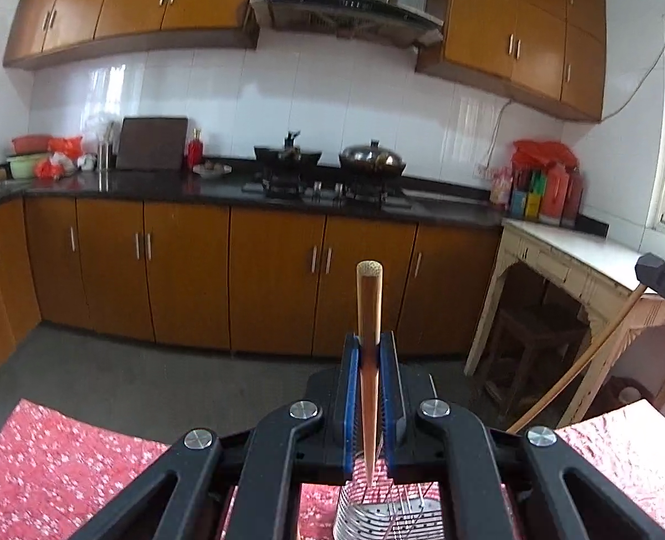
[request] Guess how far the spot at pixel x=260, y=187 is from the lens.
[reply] Somewhere near 143 cm.
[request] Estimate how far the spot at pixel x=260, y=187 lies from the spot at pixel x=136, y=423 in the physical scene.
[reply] It's about 110 cm.
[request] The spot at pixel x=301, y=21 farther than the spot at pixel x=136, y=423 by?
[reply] The spot at pixel x=301, y=21 is 27 cm farther back.
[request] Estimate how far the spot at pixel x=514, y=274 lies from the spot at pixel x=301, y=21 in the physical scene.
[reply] roughly 159 cm
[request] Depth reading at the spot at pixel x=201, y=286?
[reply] The spot at pixel x=201, y=286 sits about 136 cm away.
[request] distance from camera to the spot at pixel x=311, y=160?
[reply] The depth is 144 cm.
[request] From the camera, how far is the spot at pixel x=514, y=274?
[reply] About 144 cm from the camera.
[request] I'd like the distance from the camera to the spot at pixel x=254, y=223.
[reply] It's 128 cm away.
